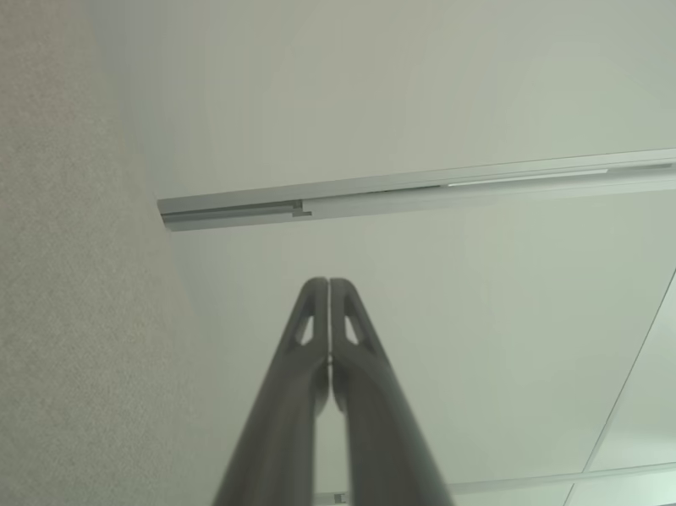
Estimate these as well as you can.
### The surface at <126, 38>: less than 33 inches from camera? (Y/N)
Y

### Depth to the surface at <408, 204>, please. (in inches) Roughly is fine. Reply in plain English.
The surface at <408, 204> appears at a camera distance of 29 inches.

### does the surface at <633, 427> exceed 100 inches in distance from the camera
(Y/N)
N

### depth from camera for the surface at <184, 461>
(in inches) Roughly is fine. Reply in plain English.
From the lens, the surface at <184, 461> is about 15 inches away.

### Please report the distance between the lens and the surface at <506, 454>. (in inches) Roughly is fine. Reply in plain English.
The surface at <506, 454> sits 47 inches from the camera.

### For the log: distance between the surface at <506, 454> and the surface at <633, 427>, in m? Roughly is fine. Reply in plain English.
Straight-line distance, the surface at <506, 454> to the surface at <633, 427>: 0.38 metres.

